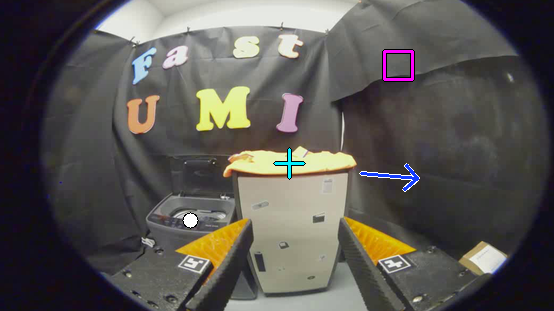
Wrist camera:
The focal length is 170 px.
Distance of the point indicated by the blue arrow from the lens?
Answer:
50.2 cm.
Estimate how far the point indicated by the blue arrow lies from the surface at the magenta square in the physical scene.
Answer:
52.7 cm.
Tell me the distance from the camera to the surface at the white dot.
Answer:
57.1 cm.
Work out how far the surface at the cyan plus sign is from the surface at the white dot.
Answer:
47.9 cm.
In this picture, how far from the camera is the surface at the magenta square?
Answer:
44.1 cm.
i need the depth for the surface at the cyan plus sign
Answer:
53.4 cm.
